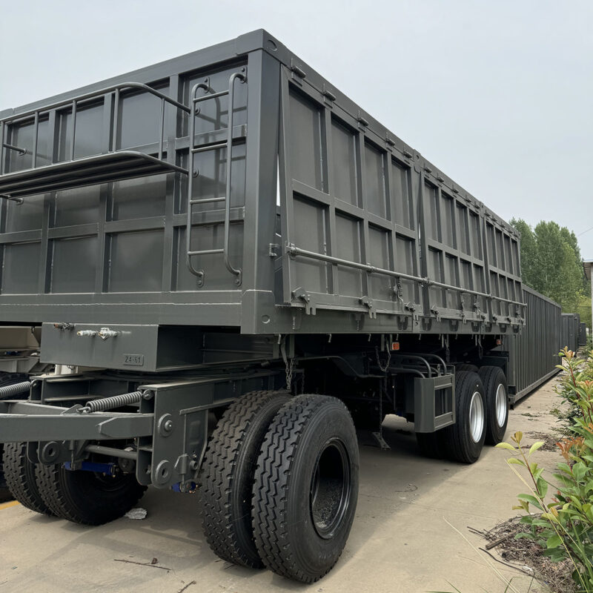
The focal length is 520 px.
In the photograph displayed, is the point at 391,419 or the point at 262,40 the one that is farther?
the point at 391,419

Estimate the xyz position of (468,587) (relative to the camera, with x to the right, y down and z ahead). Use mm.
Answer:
(1115, 1883, 3365)

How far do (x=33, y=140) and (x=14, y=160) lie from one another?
419 mm

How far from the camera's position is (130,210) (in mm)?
3613

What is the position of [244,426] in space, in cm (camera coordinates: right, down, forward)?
(-34, 84, 334)

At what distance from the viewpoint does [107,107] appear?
3725 mm

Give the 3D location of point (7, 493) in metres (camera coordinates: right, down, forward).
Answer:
(-3.01, 2.04, 5.40)

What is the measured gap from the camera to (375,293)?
428 cm

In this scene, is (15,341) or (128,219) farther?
(15,341)

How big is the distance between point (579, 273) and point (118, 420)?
47.3 m

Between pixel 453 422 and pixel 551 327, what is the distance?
11.9 meters

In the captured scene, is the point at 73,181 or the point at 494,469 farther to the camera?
the point at 494,469

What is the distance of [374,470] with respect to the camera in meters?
6.27

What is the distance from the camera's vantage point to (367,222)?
4.19 metres

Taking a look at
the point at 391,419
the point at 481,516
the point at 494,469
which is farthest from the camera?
the point at 391,419

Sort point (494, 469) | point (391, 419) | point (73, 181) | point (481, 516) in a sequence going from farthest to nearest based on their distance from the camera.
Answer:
point (391, 419) > point (494, 469) > point (481, 516) > point (73, 181)

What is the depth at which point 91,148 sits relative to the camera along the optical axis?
3836 mm

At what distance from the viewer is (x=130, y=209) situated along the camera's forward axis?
3.61 metres

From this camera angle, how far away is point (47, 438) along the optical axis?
2734 millimetres

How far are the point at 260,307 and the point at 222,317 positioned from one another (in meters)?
0.26

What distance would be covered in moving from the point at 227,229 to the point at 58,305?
1.64m

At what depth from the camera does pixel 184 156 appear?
3.45m

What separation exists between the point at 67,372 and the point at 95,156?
2049mm
